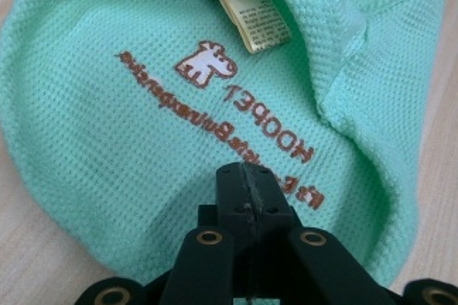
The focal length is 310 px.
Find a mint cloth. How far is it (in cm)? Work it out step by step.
Pixel: (139, 100)
Endpoints: (6, 142), (419, 142)
Apparent size = 419 − 6 = 413 px
Real size ≈ 16.4 cm
Distance from the camera = focal length × real size / apparent size = 310 × 16.4 / 413 = 12.3 cm
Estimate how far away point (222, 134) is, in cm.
10.3
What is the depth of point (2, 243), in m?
0.097
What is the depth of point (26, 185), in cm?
10.2
